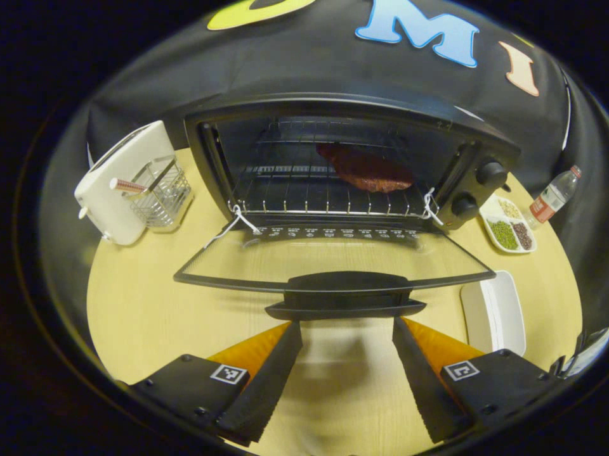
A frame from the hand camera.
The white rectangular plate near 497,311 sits 15.9 cm from the camera.
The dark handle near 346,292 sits 11.8 cm from the camera.
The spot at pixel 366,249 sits 25.8 cm from the camera.
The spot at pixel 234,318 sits 20.6 cm from the camera.
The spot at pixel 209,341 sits 18.7 cm from the camera.
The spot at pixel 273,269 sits 24.5 cm from the camera.
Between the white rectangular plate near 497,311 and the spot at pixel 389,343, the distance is 17.3 cm.
